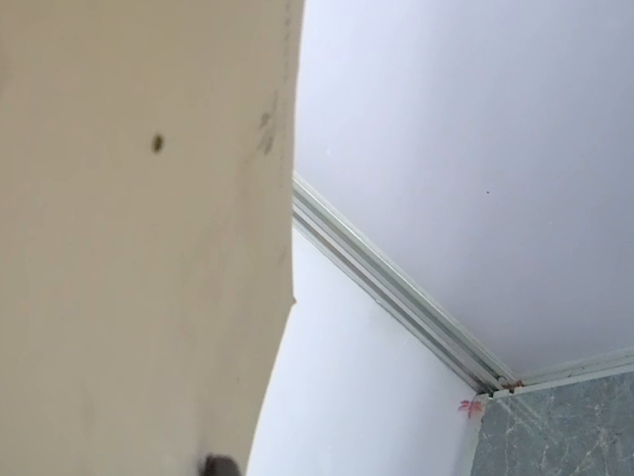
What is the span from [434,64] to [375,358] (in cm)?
35.2

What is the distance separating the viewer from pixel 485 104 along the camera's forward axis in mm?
528

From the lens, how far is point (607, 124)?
50.2cm

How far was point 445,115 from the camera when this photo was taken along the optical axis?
55.0cm

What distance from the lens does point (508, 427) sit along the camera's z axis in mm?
694

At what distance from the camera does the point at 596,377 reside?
648mm

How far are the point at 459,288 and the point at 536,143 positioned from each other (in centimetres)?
20.2

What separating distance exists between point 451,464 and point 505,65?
445 millimetres

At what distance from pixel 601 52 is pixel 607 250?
0.607 feet

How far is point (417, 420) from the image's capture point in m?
0.722

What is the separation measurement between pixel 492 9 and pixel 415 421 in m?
0.452

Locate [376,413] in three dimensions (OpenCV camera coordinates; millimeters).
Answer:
(59, 189, 695)

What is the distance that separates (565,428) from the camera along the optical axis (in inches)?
25.02

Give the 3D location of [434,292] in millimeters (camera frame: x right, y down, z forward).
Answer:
(129, 56, 707)

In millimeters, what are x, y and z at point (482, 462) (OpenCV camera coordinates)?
(169, 228, 687)

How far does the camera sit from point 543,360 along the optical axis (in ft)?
2.306

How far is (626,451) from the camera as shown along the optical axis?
1.882 ft
